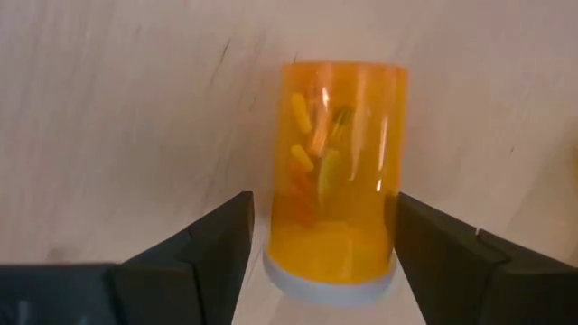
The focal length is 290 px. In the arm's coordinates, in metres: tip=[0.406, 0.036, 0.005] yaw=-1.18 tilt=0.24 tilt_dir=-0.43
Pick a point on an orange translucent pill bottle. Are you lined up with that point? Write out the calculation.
Orange translucent pill bottle: pixel (339, 162)
Going straight down, the gripper lands at: (316, 211)
Error right in the picture ~ 0.003 m
Error up in the picture ~ 0.021 m
Picture right, in the arm's axes = (cos(yaw), sin(yaw)) = (cos(-1.18), sin(-1.18)) = (0.381, -0.925)
Picture up, in the arm's axes = (-sin(yaw), cos(yaw)) = (0.925, 0.381)
Move = error right * picture right + error up * picture up = 0.003 * (0.381, -0.925) + 0.021 * (0.925, 0.381) = (0.021, 0.005) m
New position = tip + move = (0.406, 0.036) + (0.021, 0.005) = (0.427, 0.041) m
Length of the move = sqrt(0.021**2 + 0.005**2) = 0.022 m
Lined up (within 0.02 m)? 0.022 >= 0.02, so no
